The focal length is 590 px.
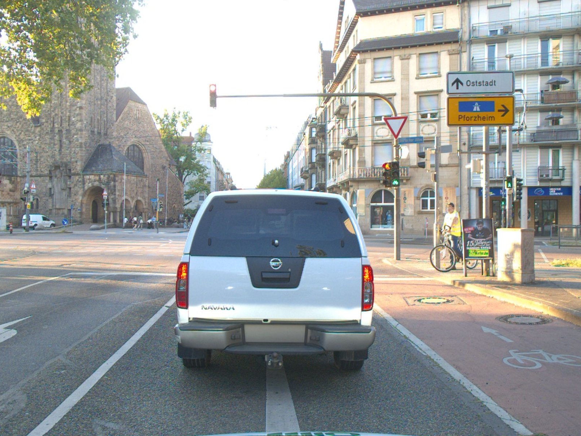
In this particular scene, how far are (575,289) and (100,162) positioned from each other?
239 ft

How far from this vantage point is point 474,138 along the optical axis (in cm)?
4841

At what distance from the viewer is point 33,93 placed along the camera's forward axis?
25475 mm

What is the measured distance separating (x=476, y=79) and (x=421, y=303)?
18.5 feet

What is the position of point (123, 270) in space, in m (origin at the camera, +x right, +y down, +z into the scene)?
(-4.56, 1.35, 15.93)

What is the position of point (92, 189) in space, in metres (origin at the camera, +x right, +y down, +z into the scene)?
(-25.91, -3.49, 76.43)

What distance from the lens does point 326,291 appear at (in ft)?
16.4

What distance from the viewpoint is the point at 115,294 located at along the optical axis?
36.7 ft

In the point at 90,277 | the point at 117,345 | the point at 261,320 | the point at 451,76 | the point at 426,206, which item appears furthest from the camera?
the point at 426,206

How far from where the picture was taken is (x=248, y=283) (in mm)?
4987

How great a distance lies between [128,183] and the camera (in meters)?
76.2

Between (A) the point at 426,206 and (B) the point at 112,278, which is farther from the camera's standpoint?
(A) the point at 426,206

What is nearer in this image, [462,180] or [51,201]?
[462,180]

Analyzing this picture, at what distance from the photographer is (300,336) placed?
5.02 meters

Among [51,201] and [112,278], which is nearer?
[112,278]

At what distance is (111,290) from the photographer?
38.4 ft

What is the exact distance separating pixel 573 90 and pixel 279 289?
4688 cm

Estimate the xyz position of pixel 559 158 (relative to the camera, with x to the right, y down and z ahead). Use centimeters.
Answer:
(2114, -447, 4637)

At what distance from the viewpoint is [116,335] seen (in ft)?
24.3

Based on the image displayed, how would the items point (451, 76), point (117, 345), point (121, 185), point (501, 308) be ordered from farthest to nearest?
point (121, 185)
point (451, 76)
point (501, 308)
point (117, 345)

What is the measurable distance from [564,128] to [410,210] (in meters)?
13.3

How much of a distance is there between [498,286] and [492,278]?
1467 mm

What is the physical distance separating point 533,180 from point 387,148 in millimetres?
11971
